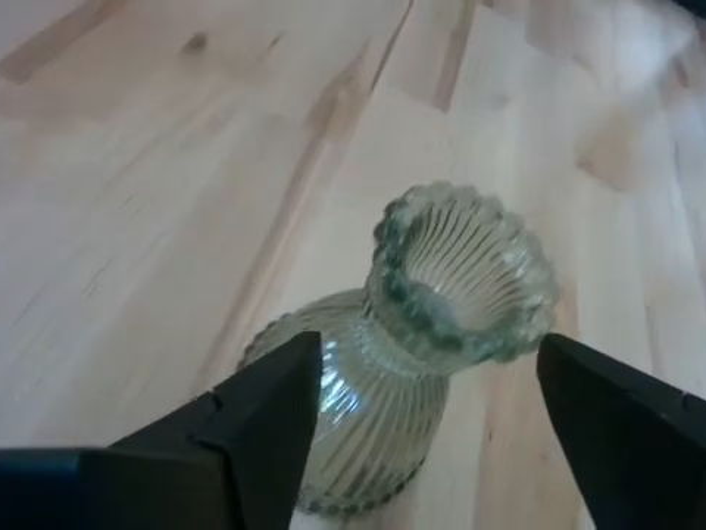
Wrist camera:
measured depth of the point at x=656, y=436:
0.063 m
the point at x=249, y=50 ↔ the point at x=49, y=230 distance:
0.143 m
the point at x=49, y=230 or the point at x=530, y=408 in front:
the point at x=49, y=230
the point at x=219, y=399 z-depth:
0.073 m
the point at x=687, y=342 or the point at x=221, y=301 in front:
the point at x=221, y=301
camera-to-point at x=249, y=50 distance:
0.259 m
